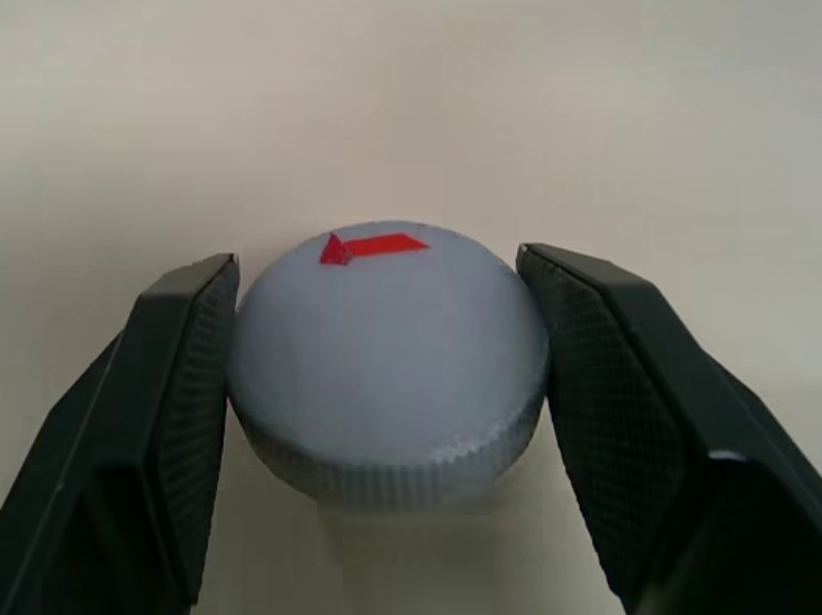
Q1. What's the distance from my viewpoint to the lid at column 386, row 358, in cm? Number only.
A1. 7.7

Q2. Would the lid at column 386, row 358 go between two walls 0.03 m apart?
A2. no

